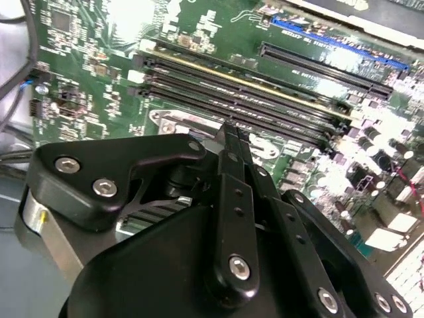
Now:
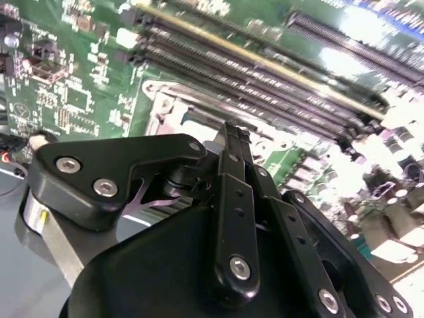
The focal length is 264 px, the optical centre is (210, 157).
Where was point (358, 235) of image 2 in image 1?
[352, 231]
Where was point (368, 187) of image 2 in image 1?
[352, 184]
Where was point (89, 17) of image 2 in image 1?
[104, 64]
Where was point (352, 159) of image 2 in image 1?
[332, 158]
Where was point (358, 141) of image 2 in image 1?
[333, 141]
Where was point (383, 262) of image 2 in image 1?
[378, 252]
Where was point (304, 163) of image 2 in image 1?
[292, 167]
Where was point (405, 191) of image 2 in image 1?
[383, 183]
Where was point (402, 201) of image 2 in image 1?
[385, 194]
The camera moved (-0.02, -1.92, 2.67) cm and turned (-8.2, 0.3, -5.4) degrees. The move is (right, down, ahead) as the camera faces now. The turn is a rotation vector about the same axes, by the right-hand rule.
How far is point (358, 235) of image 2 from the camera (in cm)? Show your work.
Same point in image 1: (352, 231)
Lens distortion: small
Corrected for the turn = (352, 231) rotated by (8.2, -0.3, 5.4) degrees = (340, 204)
Shift in y = 204 - 235 = -31 px
Pixels from centre = 204 - 157 = 47 px
Depth = (focal length * move down - pixels from centre * move ahead) / shift = (264 * (-1.92) - 47 * 2.67) / (-31) = (-506.88 - 125.49) / (-31) = -632.37 / (-31) = 20.4 cm
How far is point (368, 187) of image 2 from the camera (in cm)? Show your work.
Same point in image 1: (352, 184)
Lens distortion: small
Corrected for the turn = (352, 184) rotated by (8.2, -0.3, 5.4) degrees = (348, 159)
Shift in y = 159 - 187 = -28 px
Pixels from centre = 159 - 157 = 2 px
Depth = (focal length * move down - pixels from centre * move ahead) / shift = (264 * (-1.92) - 2 * 2.67) / (-28) = (-506.88 - 5.34) / (-28) = -512.22 / (-28) = 18.3 cm
